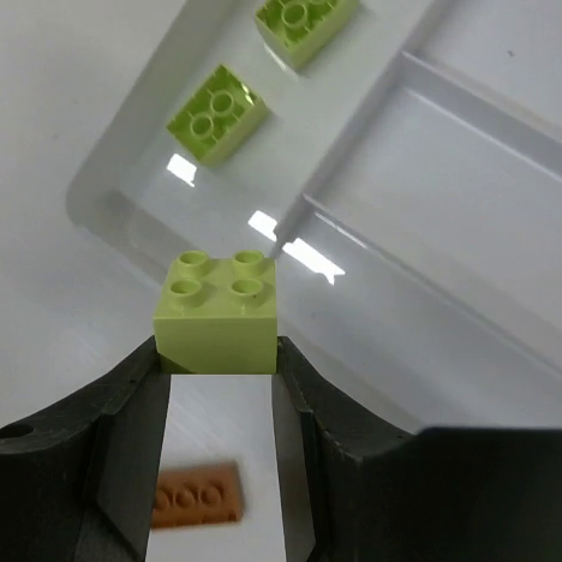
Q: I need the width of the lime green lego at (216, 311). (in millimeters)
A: 31 millimeters
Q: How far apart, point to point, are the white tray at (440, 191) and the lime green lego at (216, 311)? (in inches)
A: 6.9 inches
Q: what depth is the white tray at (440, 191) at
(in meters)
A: 0.243 meters
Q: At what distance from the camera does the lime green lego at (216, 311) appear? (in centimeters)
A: 11.9 centimeters
